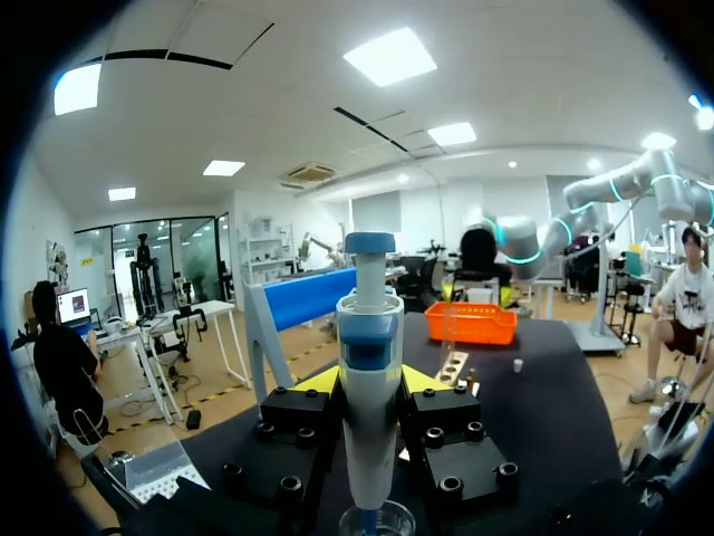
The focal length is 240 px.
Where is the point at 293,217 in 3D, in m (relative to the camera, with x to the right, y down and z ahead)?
(-1.796, -1.507, 5.425)

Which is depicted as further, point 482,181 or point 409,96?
point 482,181

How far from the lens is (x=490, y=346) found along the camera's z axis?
0.62 m

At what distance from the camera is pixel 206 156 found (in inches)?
96.67

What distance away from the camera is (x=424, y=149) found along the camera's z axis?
3392 mm

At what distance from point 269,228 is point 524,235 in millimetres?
5006

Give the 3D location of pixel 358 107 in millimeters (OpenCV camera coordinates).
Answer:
(-103, -1875, 2099)

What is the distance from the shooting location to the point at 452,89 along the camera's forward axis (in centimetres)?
170.6

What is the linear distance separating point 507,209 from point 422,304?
4.04 meters

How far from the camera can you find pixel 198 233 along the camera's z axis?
464.2 centimetres

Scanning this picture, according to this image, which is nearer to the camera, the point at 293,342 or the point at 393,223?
the point at 293,342

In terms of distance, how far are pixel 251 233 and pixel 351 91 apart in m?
3.67

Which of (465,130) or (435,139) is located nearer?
(465,130)

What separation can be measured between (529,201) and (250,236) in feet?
19.84

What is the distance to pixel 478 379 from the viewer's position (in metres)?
0.47

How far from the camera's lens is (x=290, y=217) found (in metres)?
5.34

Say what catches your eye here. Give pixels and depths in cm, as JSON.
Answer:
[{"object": "pipette", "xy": [367, 369], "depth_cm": 8.8}]

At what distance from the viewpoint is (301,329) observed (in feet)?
10.54
